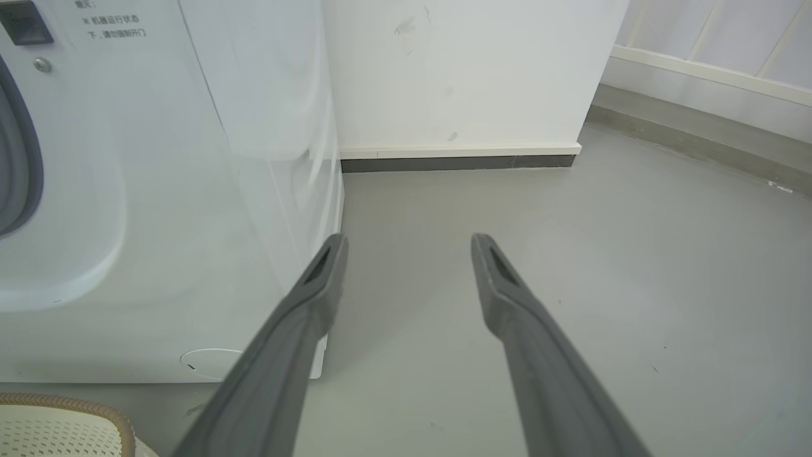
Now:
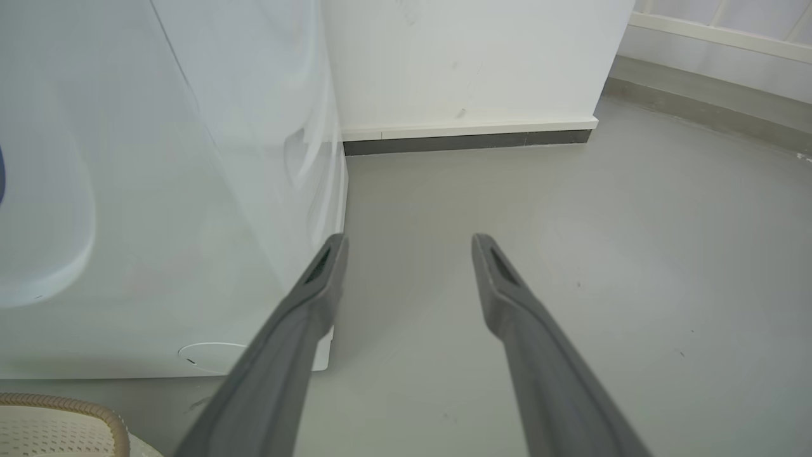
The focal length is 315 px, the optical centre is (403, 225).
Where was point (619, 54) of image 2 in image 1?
[602, 83]
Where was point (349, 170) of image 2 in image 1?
[345, 187]
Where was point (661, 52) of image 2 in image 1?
[642, 83]
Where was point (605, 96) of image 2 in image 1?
[589, 123]
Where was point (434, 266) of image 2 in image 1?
[424, 281]
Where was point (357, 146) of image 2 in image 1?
[354, 164]
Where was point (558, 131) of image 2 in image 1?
[544, 156]
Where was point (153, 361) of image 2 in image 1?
[154, 366]
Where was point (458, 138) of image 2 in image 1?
[450, 159]
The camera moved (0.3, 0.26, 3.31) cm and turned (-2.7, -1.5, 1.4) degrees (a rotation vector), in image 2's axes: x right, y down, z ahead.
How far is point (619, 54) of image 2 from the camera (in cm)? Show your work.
Same point in image 1: (602, 83)
Lens distortion: small
With the camera's turn undone = (602, 83) rotated by (2.7, 1.5, -1.4) degrees = (615, 57)
Parallax in x = 615 - 619 = -4 px, too small to triangulate
Depth by eye ≈ 124.8 cm
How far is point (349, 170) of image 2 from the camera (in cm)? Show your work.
Same point in image 1: (345, 187)
Lens distortion: small
With the camera's turn undone = (345, 187) rotated by (2.7, 1.5, -1.4) degrees = (352, 173)
Parallax in x = 352 - 349 = 3 px, too small to triangulate
Depth by eye ≈ 84.6 cm
